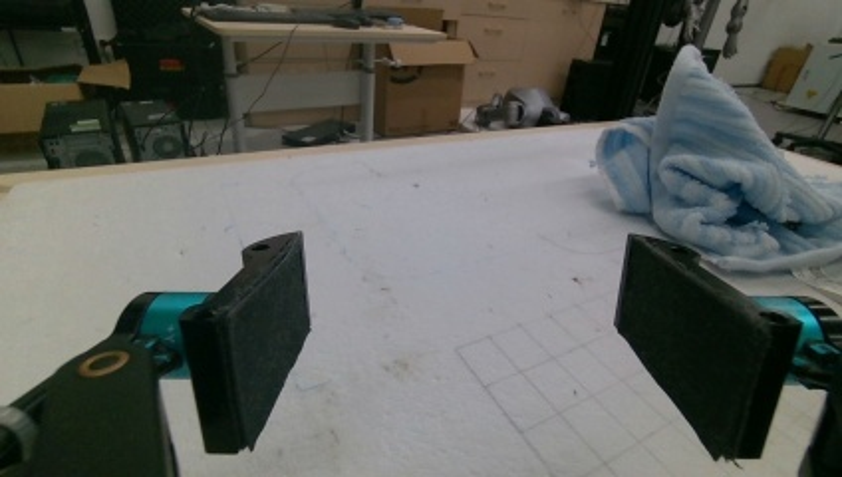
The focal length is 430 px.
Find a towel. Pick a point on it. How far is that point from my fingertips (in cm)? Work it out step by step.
Where the fingertips would meet: pixel (458, 267), depth ~ 11.4 cm
Towel: pixel (711, 173), depth ~ 29.1 cm
Ahead = object depth - fingertip depth = 29.1 - 11.4 = 17.7 cm
Right of the fingertips ~ 18.8 cm
Down from the fingertips ~ -5.1 cm
Straight-line distance = sqrt(ahead**2 + right**2 + down**2) = sqrt(17.7**2 + 18.8**2 + (-5.1)**2) = 26.3 cm
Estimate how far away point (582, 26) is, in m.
3.009
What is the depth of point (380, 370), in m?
0.186
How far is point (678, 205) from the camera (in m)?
0.311
